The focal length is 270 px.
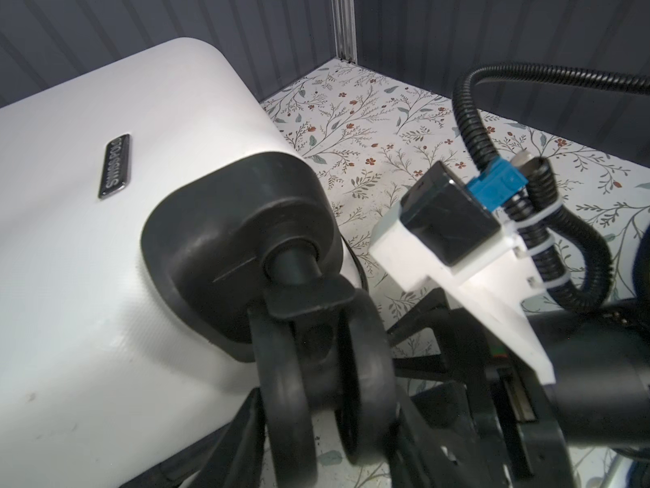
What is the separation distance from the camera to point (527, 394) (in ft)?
0.367

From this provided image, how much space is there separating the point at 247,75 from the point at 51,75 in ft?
1.073

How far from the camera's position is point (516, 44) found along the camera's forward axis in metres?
0.440

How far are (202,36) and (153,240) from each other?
22.76 inches

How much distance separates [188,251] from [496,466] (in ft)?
0.475

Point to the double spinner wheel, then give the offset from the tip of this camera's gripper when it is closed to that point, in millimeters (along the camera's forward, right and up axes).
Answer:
(284, 380), offset (-26, -9, 19)

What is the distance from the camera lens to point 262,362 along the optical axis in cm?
7.1

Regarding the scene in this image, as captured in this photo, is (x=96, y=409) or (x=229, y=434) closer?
(x=229, y=434)

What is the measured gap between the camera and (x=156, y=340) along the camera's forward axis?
0.106m

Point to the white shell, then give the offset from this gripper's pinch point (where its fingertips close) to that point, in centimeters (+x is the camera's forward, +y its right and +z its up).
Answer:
(60, 253), offset (2.6, -11.6, 4.7)

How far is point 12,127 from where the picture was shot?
22.1 cm

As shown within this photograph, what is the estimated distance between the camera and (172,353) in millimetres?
110

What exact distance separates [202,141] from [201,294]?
90 mm

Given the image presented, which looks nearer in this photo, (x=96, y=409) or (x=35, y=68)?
(x=96, y=409)

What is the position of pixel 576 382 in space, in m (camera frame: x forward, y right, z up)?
(0.118, 0.109, -0.056)

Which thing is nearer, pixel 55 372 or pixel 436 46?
pixel 55 372

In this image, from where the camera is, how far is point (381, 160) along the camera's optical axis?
1.475ft

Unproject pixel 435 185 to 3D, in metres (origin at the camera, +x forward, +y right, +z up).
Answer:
(0.100, 0.040, 0.020)

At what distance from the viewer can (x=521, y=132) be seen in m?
0.429
